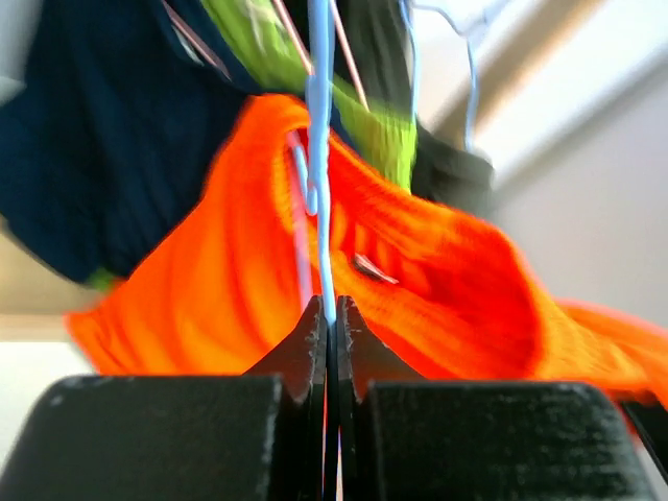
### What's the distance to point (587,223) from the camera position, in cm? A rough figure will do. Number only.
94

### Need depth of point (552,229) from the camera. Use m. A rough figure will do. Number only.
1.01

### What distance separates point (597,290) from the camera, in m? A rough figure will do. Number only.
0.90

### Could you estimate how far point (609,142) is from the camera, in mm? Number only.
915

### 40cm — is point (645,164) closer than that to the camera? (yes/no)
no

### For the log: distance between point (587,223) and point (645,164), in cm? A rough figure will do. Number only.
16

